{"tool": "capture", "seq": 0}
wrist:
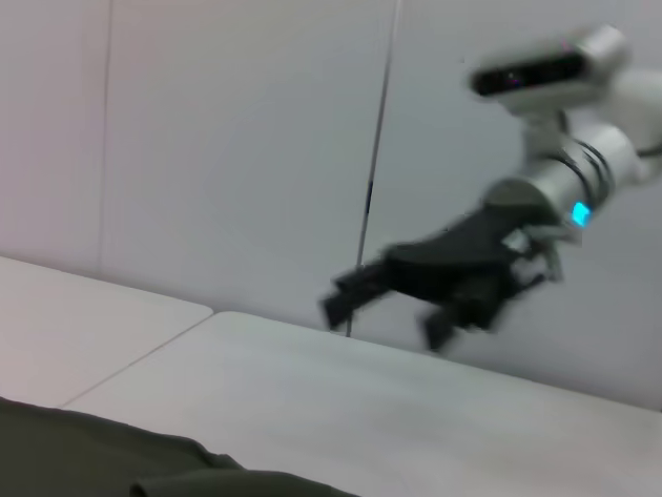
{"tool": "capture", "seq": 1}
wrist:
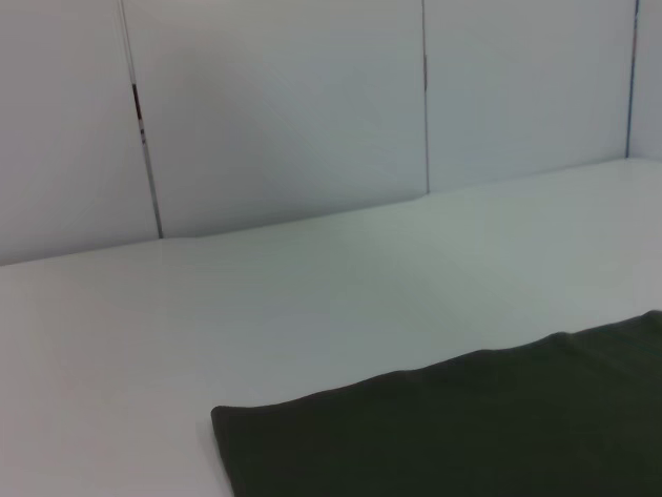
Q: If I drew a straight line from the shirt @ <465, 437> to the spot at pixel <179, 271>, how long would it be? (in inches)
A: ~17.0 inches
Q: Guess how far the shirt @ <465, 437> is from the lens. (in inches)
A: ~15.6 inches
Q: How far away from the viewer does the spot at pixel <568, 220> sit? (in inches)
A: ~31.2 inches
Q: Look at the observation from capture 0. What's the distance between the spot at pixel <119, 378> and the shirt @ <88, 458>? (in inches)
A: ~5.9 inches
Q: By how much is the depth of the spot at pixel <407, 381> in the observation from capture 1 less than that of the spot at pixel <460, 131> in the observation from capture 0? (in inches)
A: 12.6 inches
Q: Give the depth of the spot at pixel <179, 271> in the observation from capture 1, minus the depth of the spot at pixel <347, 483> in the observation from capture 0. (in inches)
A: 8.2 inches
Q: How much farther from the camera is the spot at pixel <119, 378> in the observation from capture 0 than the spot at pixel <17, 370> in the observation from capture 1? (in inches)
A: 4.6 inches
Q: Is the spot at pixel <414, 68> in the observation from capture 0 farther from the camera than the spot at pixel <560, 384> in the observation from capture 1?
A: yes
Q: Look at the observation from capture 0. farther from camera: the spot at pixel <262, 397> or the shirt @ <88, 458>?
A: the spot at pixel <262, 397>
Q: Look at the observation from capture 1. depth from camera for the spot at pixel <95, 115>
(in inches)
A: ~30.7 inches
